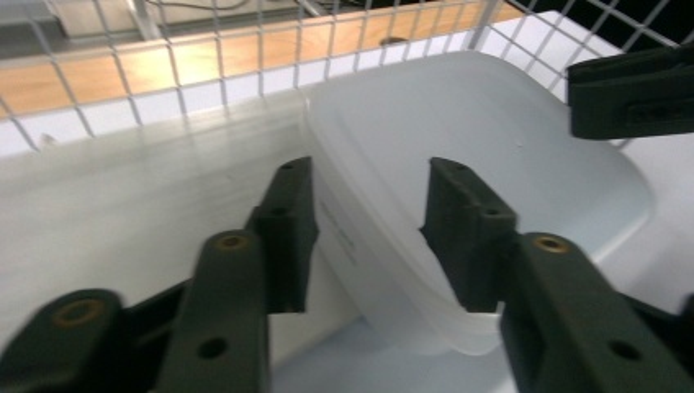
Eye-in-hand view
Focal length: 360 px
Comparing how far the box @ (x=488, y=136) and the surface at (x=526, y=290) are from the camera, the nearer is the surface at (x=526, y=290).
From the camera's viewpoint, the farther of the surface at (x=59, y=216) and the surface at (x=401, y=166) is the surface at (x=59, y=216).
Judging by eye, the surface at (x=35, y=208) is 16.4 cm from the camera.
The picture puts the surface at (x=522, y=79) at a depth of 17.7 cm.
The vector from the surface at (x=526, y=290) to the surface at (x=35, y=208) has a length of 20.4 cm.
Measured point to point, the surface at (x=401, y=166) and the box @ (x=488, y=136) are 4.7 cm apart.
